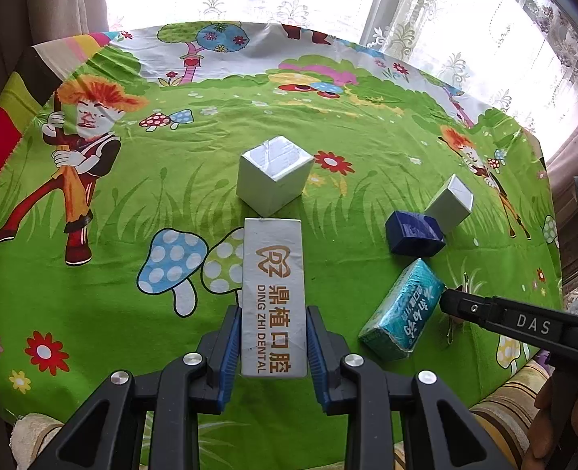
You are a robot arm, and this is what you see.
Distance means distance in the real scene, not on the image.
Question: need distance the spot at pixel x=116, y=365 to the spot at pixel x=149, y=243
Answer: 0.088 metres

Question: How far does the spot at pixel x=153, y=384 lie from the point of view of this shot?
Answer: 0.063 metres

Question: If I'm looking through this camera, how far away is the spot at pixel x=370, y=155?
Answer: 0.264 metres

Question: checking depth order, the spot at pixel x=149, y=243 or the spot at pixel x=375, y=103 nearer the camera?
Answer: The spot at pixel x=149, y=243

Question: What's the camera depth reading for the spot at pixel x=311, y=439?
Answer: 0.111 metres

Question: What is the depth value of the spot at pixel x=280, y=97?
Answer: 0.305 metres

